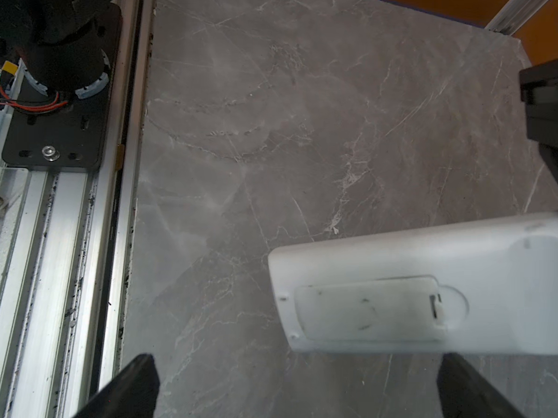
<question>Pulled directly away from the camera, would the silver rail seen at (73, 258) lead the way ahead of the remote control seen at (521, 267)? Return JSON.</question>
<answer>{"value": "yes"}</answer>
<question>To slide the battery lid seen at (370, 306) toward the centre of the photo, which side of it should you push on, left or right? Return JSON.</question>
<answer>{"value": "right"}</answer>
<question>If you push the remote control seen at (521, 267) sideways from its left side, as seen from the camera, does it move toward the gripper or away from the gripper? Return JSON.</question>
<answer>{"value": "away from the gripper"}</answer>
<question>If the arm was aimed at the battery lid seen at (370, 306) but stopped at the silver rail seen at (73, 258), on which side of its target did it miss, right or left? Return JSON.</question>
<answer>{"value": "left"}</answer>
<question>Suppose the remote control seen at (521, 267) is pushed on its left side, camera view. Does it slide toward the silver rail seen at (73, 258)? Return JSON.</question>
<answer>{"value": "no"}</answer>
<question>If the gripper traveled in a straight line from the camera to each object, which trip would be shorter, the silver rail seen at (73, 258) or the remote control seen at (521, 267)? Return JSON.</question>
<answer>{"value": "the remote control"}</answer>
